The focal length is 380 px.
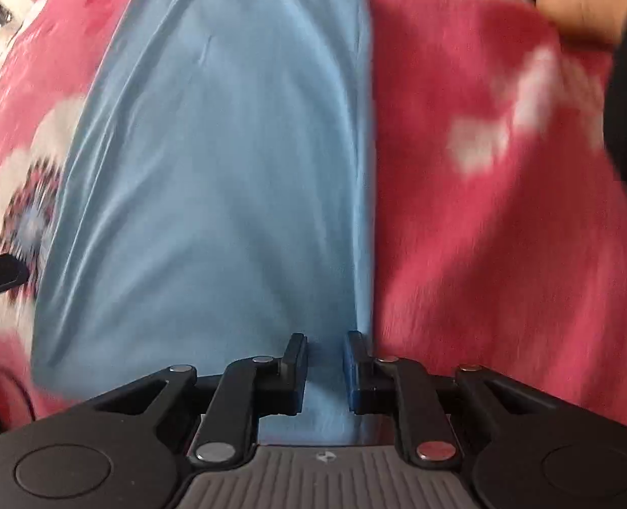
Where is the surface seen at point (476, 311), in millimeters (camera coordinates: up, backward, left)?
(-28, -175, -81)

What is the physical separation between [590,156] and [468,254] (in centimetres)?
10.5

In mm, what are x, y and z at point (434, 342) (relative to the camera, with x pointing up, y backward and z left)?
(-43, -175, -59)

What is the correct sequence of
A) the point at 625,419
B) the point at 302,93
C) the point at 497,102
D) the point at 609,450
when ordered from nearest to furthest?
the point at 609,450, the point at 625,419, the point at 497,102, the point at 302,93

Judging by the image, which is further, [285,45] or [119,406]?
[285,45]

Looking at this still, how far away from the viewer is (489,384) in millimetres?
80

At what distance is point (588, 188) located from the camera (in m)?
0.172

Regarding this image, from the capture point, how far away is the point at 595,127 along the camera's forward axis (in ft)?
0.580

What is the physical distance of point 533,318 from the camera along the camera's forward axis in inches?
6.64

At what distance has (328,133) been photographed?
0.722ft

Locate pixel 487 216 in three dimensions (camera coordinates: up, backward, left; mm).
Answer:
(20, -178, -88)

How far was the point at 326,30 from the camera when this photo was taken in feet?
0.751

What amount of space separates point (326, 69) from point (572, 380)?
23.6 centimetres

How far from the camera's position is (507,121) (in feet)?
0.622

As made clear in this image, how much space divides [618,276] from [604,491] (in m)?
0.168

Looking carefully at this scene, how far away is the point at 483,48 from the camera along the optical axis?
200 millimetres

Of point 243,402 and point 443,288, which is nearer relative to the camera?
point 243,402

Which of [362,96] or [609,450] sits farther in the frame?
[362,96]

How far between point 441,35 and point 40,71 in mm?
520

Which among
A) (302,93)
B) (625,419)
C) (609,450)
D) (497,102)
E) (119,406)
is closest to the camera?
(609,450)

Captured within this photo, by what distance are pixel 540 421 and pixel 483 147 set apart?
0.560 feet

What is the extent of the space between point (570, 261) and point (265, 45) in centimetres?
23.9

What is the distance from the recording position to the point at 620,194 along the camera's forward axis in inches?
6.49
